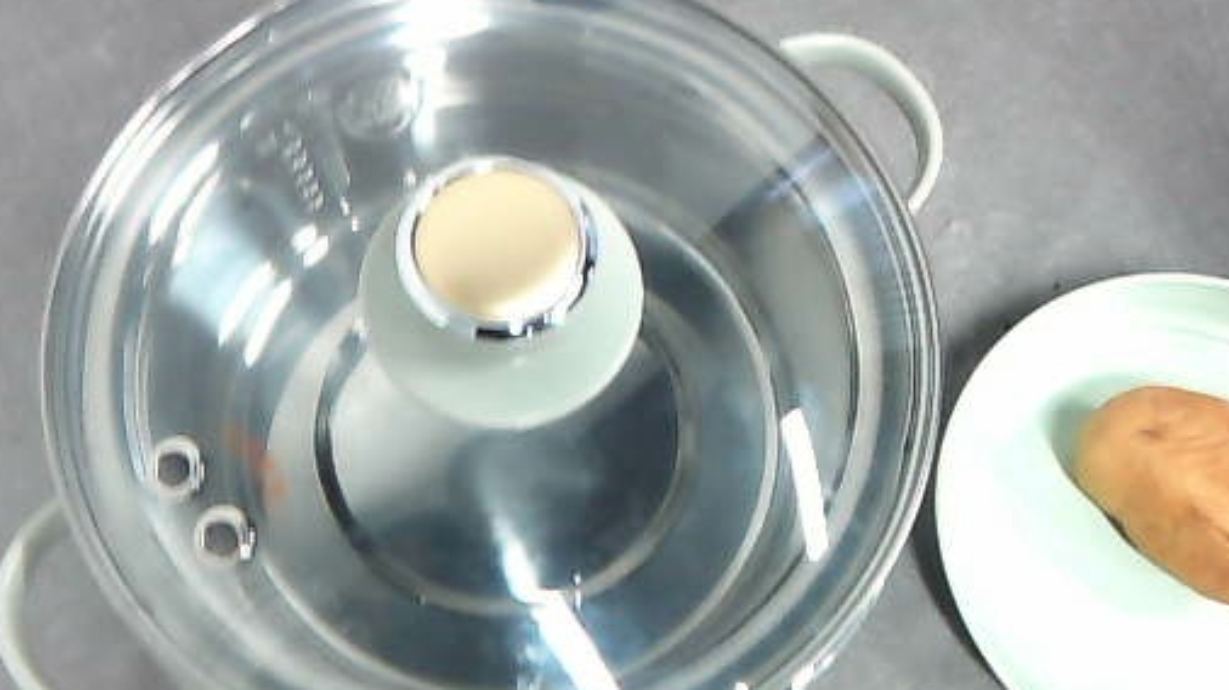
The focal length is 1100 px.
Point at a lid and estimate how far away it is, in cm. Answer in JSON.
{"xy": [484, 584], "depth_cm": 39.6}
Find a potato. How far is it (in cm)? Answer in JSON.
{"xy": [1196, 479], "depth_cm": 39.9}
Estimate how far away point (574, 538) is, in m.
0.40
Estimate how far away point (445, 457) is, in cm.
40.1
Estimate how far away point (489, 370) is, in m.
0.27
